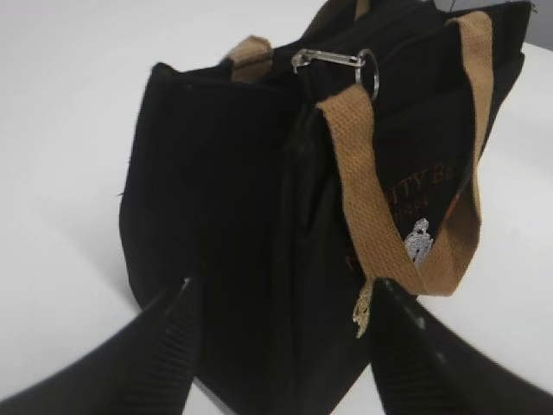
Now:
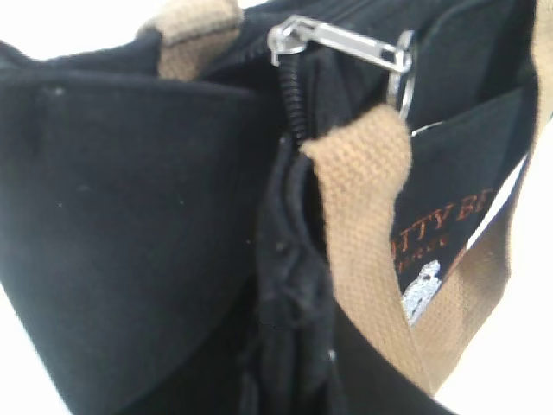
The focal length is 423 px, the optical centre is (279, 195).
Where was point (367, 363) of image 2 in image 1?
on the gripper
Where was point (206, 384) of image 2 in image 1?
on the gripper
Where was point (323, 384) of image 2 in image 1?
on the gripper
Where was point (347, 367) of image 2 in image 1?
on the gripper
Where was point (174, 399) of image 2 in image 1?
on the gripper
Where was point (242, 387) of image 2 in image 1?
on the gripper
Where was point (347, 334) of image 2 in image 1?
on the gripper
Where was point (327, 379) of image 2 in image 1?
on the gripper
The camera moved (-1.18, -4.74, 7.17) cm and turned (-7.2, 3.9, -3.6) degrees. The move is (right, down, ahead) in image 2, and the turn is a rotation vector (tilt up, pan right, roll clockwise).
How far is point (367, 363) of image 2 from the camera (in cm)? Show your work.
Match in image 1: it moves with the camera, so can't triangulate
Depth by eye ≈ 7.6 cm
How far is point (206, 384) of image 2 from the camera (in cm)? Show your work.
Match in image 1: it moves with the camera, so can't triangulate
Depth by eye ≈ 6.9 cm
